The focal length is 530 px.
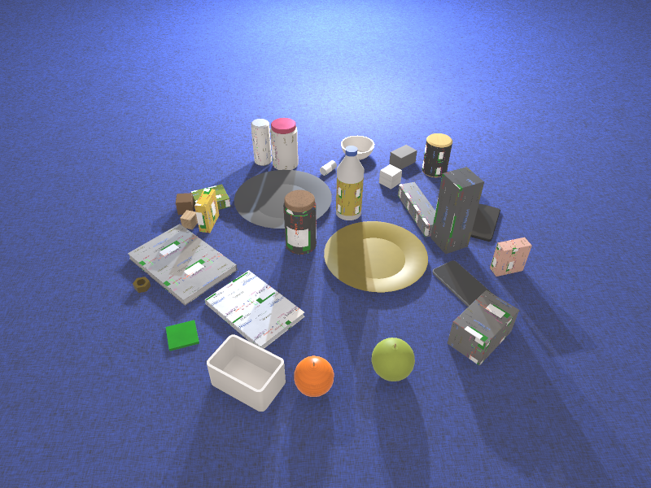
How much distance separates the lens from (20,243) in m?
1.33

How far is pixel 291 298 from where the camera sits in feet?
3.92

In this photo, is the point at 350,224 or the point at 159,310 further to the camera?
the point at 350,224

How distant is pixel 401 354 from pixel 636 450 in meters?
0.44

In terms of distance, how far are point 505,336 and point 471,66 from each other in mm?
1402

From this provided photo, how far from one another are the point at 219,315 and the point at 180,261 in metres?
0.19

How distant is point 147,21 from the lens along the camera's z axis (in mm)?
2501

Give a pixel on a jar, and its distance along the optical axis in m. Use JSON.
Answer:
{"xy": [284, 144], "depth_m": 1.505}

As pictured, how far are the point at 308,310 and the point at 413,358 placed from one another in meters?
0.27

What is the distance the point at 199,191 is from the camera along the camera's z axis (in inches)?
56.96

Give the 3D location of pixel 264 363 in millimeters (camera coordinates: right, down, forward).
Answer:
(-119, 235, 1032)

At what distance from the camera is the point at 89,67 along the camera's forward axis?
83.02 inches

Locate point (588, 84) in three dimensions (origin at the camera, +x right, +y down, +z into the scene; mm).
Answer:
(1012, -612, 2023)

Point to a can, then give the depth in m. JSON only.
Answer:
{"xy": [437, 154], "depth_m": 1.498}

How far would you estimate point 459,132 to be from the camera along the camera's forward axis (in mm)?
1751

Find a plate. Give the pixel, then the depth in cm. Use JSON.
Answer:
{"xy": [270, 193], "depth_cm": 148.2}

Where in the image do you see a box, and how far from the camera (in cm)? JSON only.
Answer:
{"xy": [207, 210], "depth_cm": 131.8}

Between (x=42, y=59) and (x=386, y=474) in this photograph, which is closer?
(x=386, y=474)

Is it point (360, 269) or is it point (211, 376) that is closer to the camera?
point (211, 376)

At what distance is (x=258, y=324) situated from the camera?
1.12 meters

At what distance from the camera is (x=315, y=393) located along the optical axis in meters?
0.97
